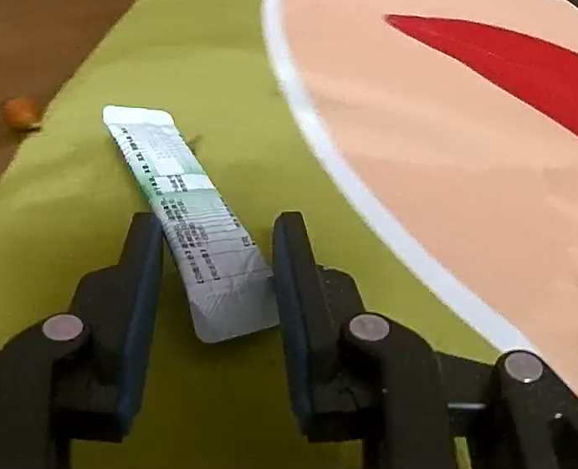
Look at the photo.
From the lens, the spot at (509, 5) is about 195 millimetres away.
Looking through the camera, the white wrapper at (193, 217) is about 132 millimetres away.
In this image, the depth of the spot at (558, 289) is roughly 128 millimetres.
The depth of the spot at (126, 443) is 111 millimetres.
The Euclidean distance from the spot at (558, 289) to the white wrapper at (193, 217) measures 101 millimetres.
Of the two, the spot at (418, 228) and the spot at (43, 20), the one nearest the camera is the spot at (418, 228).
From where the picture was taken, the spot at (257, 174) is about 156 millimetres away.
